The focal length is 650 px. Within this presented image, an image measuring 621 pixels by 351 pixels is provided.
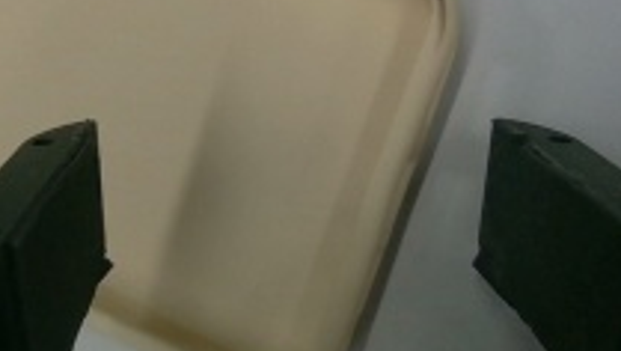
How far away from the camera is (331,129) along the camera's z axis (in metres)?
0.12

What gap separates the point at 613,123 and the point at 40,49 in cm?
10.8

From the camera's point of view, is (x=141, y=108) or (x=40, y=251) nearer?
(x=40, y=251)

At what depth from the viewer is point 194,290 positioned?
12.3 cm

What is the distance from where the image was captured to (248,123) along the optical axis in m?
0.12

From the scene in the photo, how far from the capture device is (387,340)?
11.6 cm

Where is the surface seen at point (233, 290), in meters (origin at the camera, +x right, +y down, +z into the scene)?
(-0.015, 0.021, 0.122)

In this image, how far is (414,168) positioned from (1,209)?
6.9 centimetres

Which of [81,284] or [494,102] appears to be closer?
[81,284]

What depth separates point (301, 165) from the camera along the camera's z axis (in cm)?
11.8

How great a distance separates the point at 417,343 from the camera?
11.5cm

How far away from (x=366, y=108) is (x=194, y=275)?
0.04 meters

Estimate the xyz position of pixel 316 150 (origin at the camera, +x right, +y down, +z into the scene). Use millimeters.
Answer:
(1, -5, 117)

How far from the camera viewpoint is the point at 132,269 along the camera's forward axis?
12.6 centimetres

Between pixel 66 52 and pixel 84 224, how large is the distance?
5.8 cm

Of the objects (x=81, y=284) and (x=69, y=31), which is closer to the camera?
(x=81, y=284)

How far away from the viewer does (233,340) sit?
0.399 feet

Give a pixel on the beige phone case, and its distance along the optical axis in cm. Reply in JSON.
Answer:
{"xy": [57, 102], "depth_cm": 12.8}
